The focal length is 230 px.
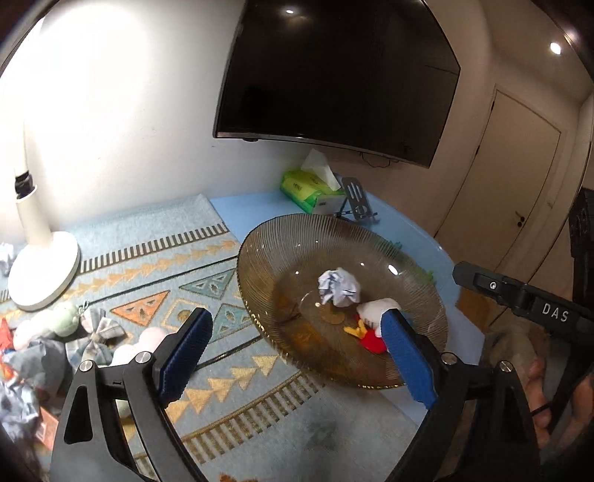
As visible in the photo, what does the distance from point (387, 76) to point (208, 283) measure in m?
0.536

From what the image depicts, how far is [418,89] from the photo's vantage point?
1.511 feet

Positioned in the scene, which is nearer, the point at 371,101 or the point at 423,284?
the point at 423,284

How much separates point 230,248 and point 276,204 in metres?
0.185

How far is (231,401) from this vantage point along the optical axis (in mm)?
169

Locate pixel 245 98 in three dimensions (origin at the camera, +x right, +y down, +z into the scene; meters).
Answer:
(-0.066, -0.201, 0.254)

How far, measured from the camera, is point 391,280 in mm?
319

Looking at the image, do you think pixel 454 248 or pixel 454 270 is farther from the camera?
pixel 454 248

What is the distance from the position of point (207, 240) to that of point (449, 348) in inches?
16.39

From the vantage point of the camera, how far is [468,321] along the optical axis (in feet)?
1.085

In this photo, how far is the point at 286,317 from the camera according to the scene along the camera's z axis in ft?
0.864

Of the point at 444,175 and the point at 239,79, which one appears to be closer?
the point at 239,79

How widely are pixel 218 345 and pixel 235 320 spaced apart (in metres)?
0.038

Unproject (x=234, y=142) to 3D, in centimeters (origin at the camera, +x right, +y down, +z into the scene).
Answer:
(-11.5, -20.1, 39.3)

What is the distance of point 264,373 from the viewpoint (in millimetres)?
201

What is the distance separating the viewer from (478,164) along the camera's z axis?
1.503m

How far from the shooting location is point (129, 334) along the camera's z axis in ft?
0.600

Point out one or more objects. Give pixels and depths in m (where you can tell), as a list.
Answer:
- ribbed amber glass plate (297,237)
- TV (334,74): 0.302 m
- patterned mat (208,260): 0.303 m
- fabric bow (95,328)
- grey phone stand (355,200): 0.424 m
- crumpled paper ball (339,287): 0.263 m
